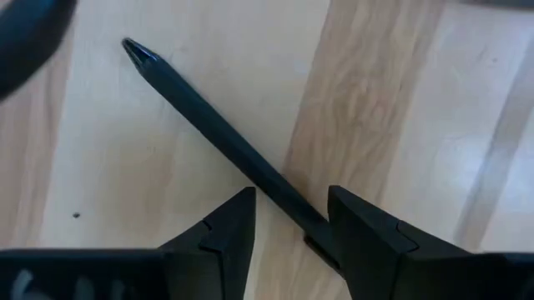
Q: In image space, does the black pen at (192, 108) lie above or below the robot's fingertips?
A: Above.
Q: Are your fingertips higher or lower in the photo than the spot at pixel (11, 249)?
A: Higher.
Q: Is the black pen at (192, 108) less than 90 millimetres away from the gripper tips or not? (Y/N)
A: Y.
